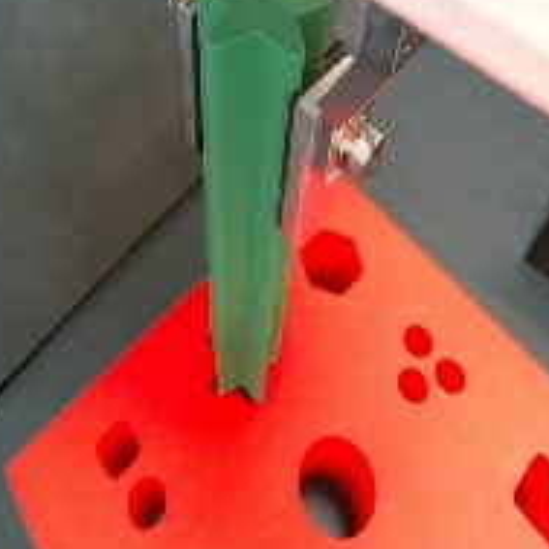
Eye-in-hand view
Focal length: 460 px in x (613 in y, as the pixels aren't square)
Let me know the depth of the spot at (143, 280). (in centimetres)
Roughly 31.5cm.
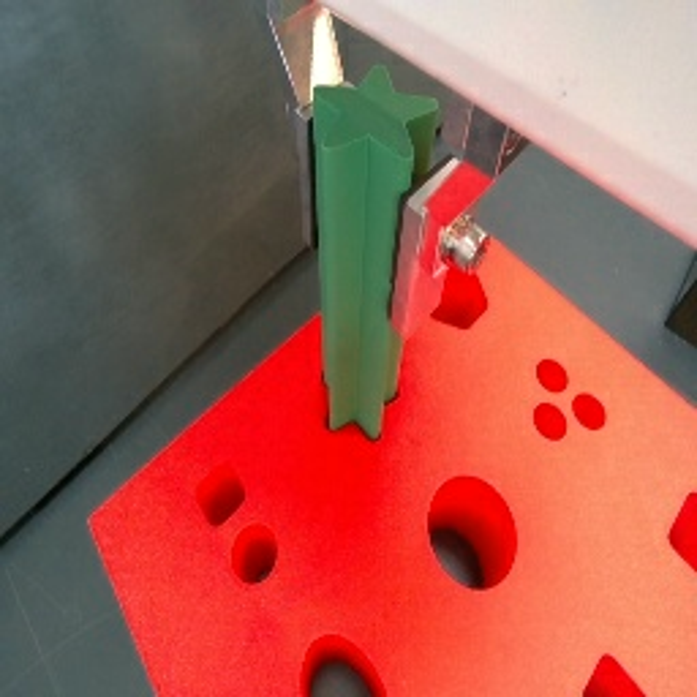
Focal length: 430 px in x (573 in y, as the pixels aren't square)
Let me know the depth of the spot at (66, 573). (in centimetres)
Roughly 21.6cm.
